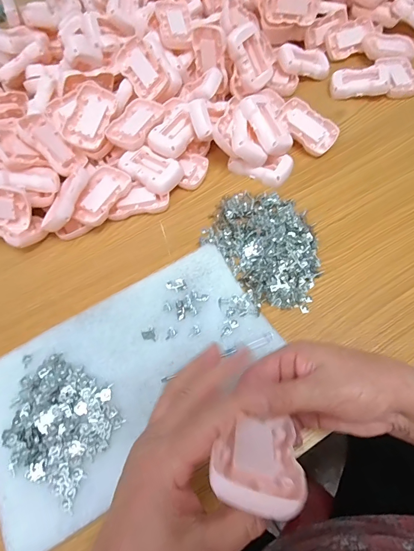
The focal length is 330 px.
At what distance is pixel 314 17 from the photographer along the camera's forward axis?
0.570 metres

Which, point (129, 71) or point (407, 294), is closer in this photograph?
point (407, 294)

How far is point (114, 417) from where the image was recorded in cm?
32.8

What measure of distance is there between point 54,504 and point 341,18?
813 mm

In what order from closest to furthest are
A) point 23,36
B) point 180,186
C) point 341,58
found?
point 180,186 < point 23,36 < point 341,58

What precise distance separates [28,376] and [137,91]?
0.431 metres

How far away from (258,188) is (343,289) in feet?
0.587

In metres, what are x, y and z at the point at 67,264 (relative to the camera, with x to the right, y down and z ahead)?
(-0.177, -0.014, 0.424)

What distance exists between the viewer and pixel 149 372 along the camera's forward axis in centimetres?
34.7

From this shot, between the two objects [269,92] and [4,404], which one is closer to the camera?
[4,404]

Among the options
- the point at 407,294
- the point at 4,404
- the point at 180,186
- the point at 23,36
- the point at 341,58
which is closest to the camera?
the point at 4,404

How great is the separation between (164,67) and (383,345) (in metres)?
0.482

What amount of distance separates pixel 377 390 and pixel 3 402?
1.154ft

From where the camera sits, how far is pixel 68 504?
298mm

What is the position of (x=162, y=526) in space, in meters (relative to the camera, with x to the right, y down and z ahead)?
(-0.025, 0.139, 0.185)

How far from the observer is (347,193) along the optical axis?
1.502ft

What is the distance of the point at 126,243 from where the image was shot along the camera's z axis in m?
0.434

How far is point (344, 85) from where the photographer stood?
536mm

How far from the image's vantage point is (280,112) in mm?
487

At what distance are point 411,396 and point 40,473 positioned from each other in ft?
1.059

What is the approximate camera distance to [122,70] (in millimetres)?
518

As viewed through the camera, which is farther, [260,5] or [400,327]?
[260,5]

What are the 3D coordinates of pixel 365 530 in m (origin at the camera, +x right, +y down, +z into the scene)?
(0.167, 0.270, 0.354)
